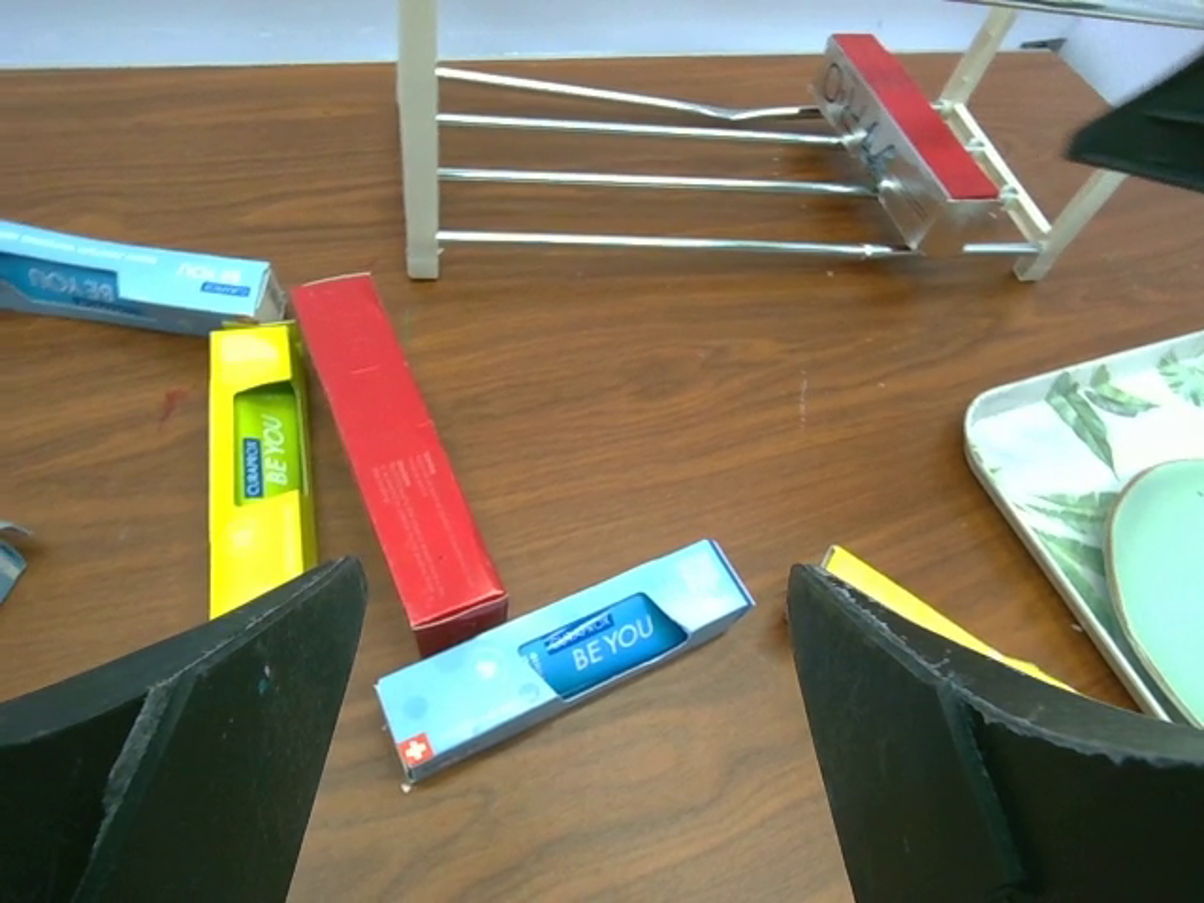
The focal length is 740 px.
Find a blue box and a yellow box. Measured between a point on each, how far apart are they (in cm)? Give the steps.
Blue box: at (565, 653), depth: about 30.8 cm
Yellow box: at (260, 459), depth: about 32.8 cm
Offset across the image: about 16.1 cm
Depth offset = 32.8 - 30.8 = 2.0 cm
Distance = sqrt(offset across the image^2 + depth offset^2) = sqrt(16.1^2 + 2.0^2) = 16.2 cm
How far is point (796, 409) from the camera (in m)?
0.442
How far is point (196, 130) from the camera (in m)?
0.476
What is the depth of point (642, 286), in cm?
47.3
